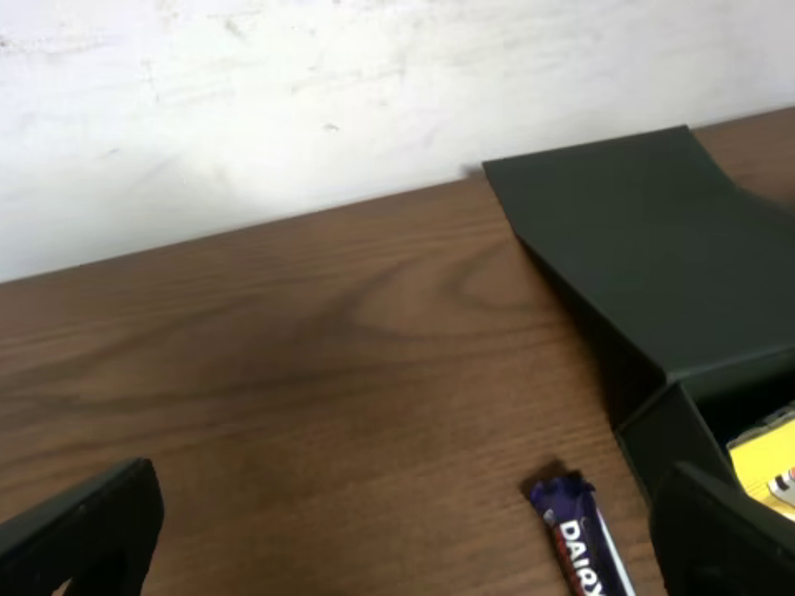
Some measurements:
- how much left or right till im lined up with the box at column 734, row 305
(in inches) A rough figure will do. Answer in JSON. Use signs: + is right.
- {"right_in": 8}
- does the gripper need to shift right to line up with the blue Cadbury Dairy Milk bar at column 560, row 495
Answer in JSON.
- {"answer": true}
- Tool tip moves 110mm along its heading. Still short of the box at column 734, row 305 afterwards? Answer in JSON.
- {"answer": true}
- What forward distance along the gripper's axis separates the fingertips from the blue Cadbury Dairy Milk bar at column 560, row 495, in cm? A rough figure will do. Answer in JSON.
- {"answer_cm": 15}
